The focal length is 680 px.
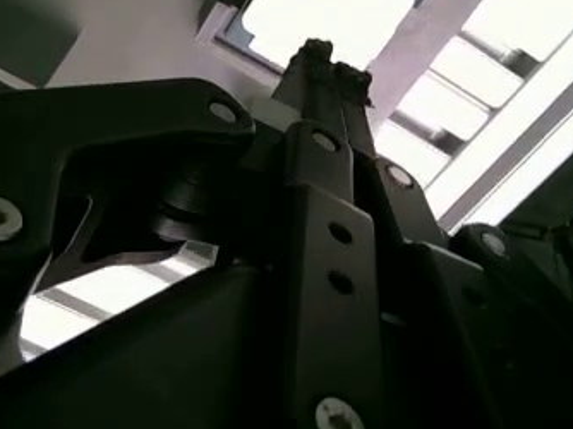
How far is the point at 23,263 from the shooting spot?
0.235 feet

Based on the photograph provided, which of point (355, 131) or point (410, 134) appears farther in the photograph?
point (410, 134)

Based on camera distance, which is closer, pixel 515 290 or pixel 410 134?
pixel 515 290

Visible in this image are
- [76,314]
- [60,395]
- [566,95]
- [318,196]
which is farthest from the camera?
[76,314]

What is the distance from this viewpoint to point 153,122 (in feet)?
0.334

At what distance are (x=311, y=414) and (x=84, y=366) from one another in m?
0.022

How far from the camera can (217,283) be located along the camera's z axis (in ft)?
0.281

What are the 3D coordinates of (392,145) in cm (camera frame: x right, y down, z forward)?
(4.0, -2.7, 26.2)

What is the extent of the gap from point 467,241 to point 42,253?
7.2 cm

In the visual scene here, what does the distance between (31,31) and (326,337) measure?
180mm

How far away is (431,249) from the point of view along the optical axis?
10.3cm

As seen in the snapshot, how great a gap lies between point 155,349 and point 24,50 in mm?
163

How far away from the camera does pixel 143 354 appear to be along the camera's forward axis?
0.071 metres

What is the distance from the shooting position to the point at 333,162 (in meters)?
0.116

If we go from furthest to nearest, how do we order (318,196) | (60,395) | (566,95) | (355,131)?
(566,95)
(355,131)
(318,196)
(60,395)

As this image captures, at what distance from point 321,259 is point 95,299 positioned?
0.808ft

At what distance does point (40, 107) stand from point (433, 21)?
0.534 ft

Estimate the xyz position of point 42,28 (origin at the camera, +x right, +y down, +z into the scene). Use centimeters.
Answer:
(-8.1, -6.2, 21.9)

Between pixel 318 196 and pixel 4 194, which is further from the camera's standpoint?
pixel 318 196

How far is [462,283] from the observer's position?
0.322ft

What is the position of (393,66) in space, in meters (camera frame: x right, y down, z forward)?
(0.037, -0.051, 0.234)

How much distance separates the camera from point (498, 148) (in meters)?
0.262

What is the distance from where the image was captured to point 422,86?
24.6 centimetres
